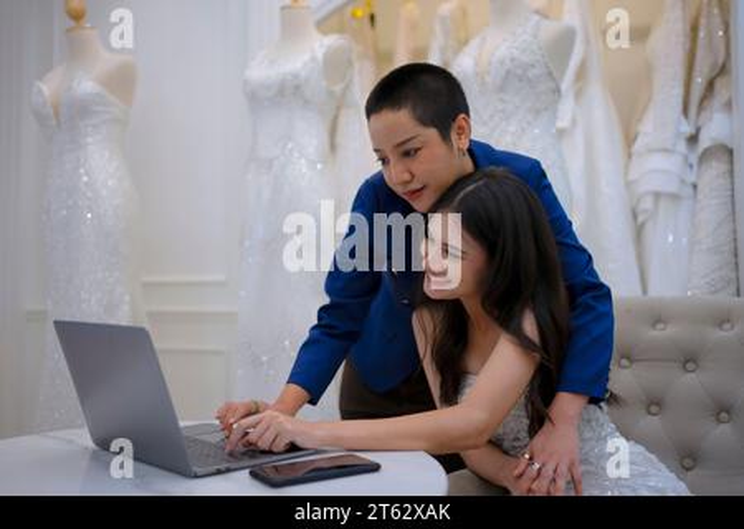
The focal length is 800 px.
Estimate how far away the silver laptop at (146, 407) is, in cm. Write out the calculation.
Edge pixels: (54, 320), (253, 467)
True span ≈ 29.0 cm
Apparent span = sqrt((253 - 54)^2 + (467 - 320)^2) = 247 px
Depth = focal length * true span / apparent span = 800 * 29.0 / 247 = 93.9 cm
